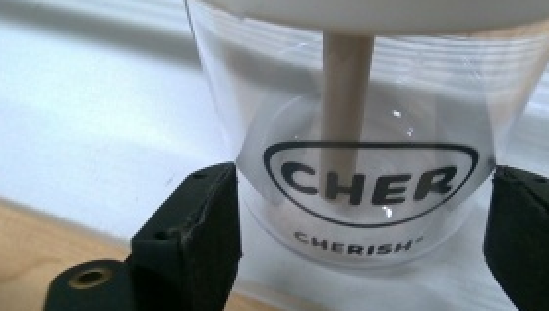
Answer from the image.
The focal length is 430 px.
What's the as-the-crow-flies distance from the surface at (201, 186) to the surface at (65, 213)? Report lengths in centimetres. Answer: Roughly 7.8 cm.
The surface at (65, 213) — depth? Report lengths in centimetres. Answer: Roughly 14.5 cm.
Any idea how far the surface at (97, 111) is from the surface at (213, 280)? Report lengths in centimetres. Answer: Roughly 11.5 cm.
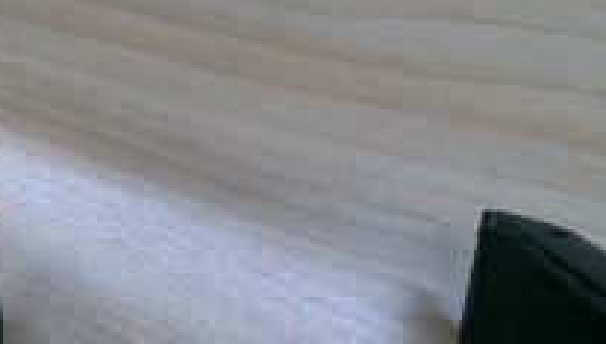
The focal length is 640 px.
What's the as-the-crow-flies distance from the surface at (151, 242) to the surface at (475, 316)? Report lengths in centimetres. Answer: Roughly 5.2 cm.
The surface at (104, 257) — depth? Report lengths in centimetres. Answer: Roughly 10.5 cm.
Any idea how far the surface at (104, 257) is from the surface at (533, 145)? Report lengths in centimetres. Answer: Roughly 8.4 cm.
